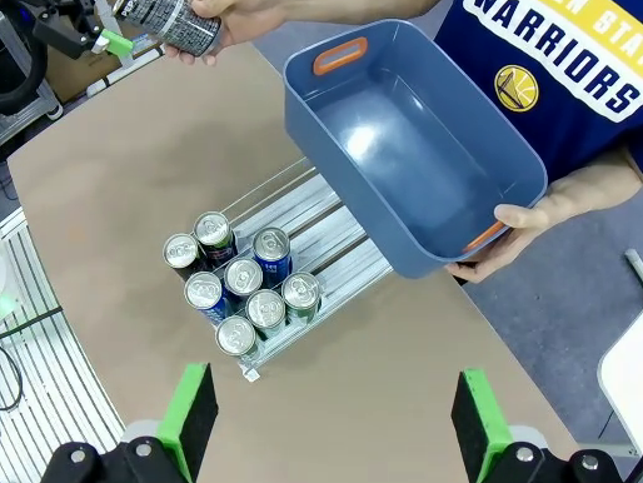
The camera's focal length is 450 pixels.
(1) For this image, determine the depth of the point at <468, 213>.
Solution: The point at <468, 213> sits about 0.530 metres away.
(2) distance camera the bin at <409, 149>
Solution: It's roughly 0.558 metres from the lens.
(3) How far off is the point at <358, 347> from whoever took this picture?
Solution: About 0.708 metres from the camera.
(4) The point at <572, 399> and the point at <374, 122>: which is further from the camera?
Solution: The point at <572, 399> is further.
(5) Tell me the distance between the camera and the point at <439, 406>.
Solution: Roughly 0.678 metres.
(6) For this image, determine the depth of the point at <185, 163>.
Solution: Estimated at 0.814 metres.
(7) Judging from the image, how far is the bin at <409, 149> from the point at <572, 399>?
Solution: Just about 1.546 metres.
(8) Report the depth value at the point at <543, 302>.
Solution: It's 1.677 metres away.
